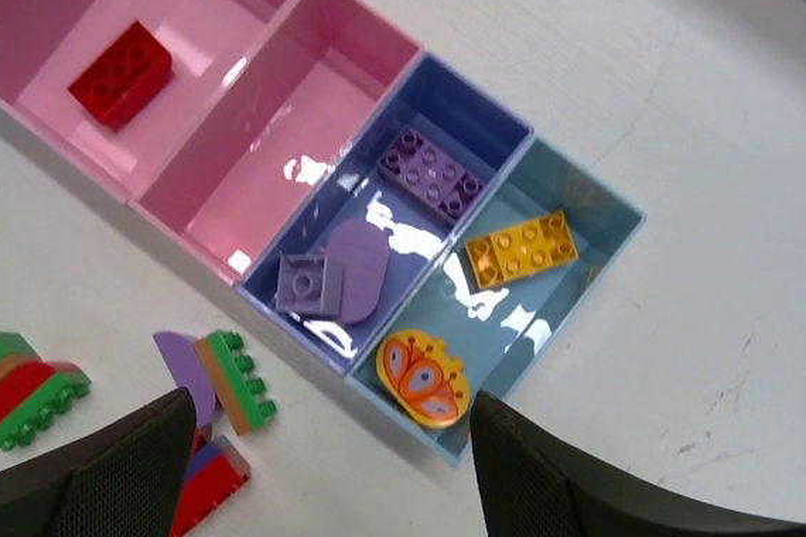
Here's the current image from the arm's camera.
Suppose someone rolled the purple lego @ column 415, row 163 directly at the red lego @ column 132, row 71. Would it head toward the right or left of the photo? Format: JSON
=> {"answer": "left"}
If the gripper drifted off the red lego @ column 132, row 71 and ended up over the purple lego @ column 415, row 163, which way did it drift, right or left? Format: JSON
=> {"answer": "right"}
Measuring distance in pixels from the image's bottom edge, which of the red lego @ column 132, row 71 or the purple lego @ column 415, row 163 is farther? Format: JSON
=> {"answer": "the red lego"}
